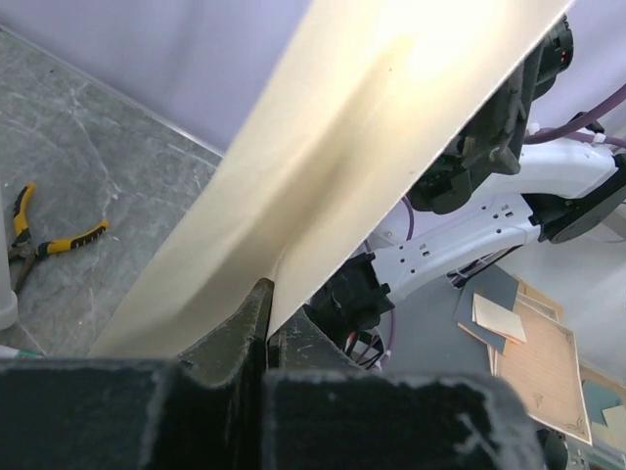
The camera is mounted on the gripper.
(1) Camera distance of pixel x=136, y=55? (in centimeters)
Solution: 72.7 cm
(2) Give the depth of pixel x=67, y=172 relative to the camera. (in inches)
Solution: 23.1 in
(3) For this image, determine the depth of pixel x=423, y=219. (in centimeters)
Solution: 80.9 cm
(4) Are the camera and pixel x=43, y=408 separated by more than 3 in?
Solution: Nope
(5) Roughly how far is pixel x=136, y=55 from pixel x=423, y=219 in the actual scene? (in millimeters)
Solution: 598 mm
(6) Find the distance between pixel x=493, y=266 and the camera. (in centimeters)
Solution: 94.5 cm
